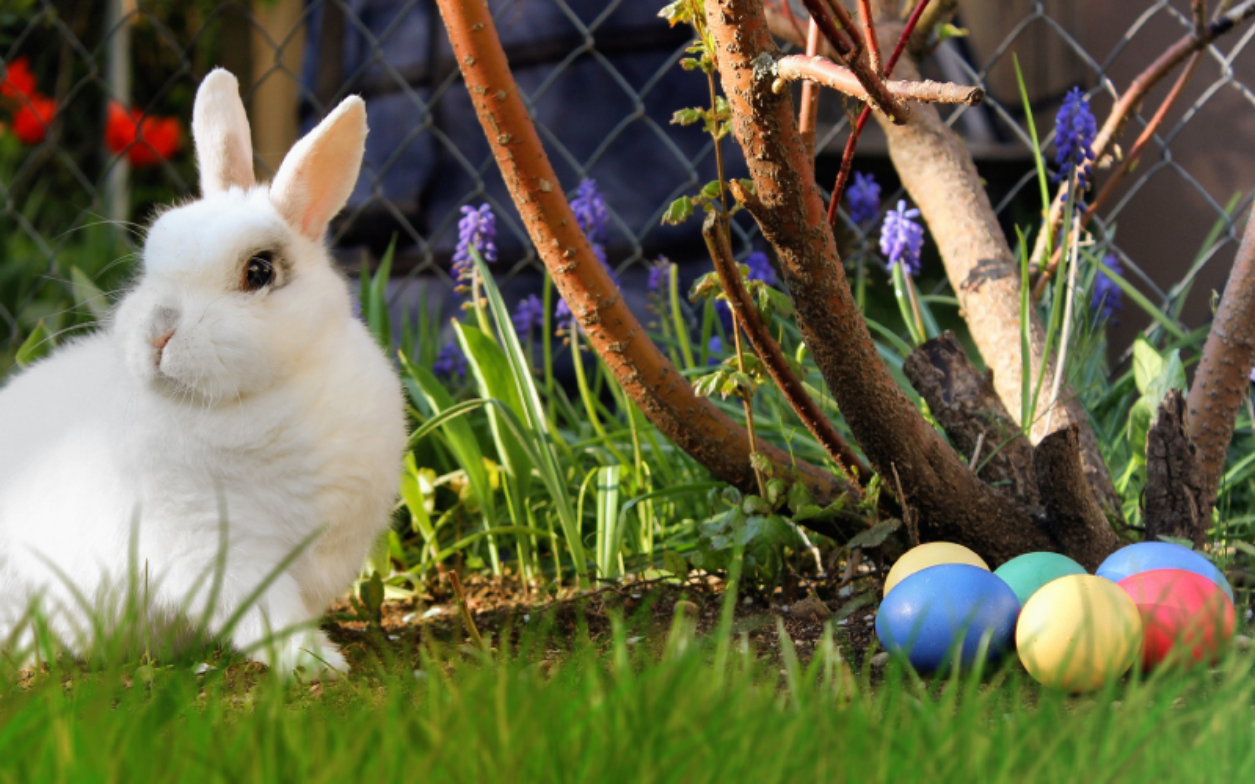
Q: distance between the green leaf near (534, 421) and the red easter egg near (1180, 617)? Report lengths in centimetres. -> 31.5 centimeters.
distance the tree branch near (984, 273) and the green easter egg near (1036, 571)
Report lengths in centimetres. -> 20.9 centimeters.
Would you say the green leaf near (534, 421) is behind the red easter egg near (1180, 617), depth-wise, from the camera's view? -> Yes.
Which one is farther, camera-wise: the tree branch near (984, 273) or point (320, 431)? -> The tree branch near (984, 273).
